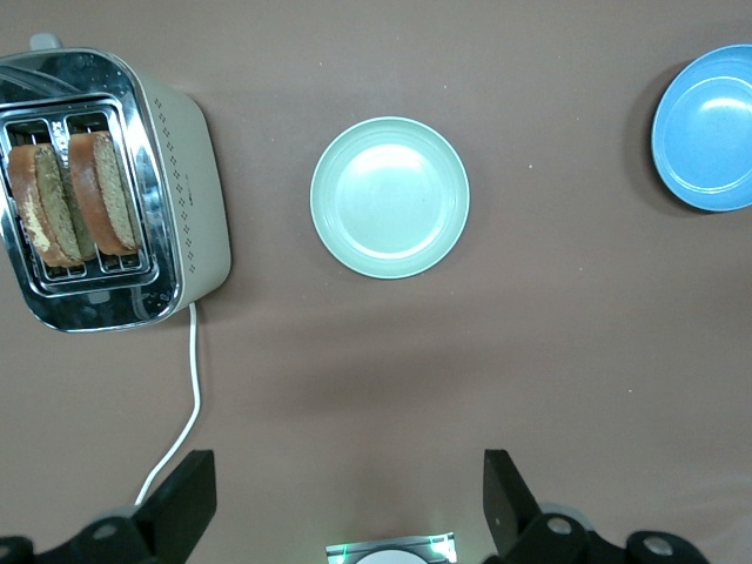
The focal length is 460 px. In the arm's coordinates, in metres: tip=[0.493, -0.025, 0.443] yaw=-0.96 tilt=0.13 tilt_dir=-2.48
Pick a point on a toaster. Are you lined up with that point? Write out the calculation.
Toaster: at (61, 93)
Spot straight below the gripper: (369, 261)
Error right in the picture ≈ -0.256 m
Error up in the picture ≈ 0.180 m
Picture right, in the arm's axes = (cos(yaw), sin(yaw)) = (cos(-0.96), sin(-0.96)) = (0.574, -0.819)
Picture up, in the arm's axes = (-sin(yaw), cos(yaw)) = (0.819, 0.574)
Move = error right * picture right + error up * picture up = -0.256 * (0.574, -0.819) + 0.180 * (0.819, 0.574) = (0.000, 0.313) m
Target = tip + move = (0.493, -0.025) + (0.000, 0.313) = (0.493, 0.288) m
Distance to move = sqrt(0.000^2 + 0.313^2) = 0.313 m
Lined up (within 0.02 m)? 0.313 >= 0.02, so no
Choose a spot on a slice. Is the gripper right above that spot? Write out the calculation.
Slice: at (106, 205)
Spot straight below the gripper: (369, 261)
Error right in the picture ≈ -0.213 m
Error up in the picture ≈ 0.085 m
Picture right, in the arm's axes = (cos(yaw), sin(yaw)) = (cos(-0.96), sin(-0.96)) = (0.574, -0.819)
Picture up, in the arm's axes = (-sin(yaw), cos(yaw)) = (0.819, 0.574)
Move = error right * picture right + error up * picture up = -0.213 * (0.574, -0.819) + 0.085 * (0.819, 0.574) = (-0.053, 0.223) m
Target = tip + move = (0.493, -0.025) + (-0.053, 0.223) = (0.440, 0.198) m
Distance to move = sqrt((-0.053)^2 + 0.223^2) = 0.229 m
Lined up (within 0.02 m)? 0.229 >= 0.02, so no
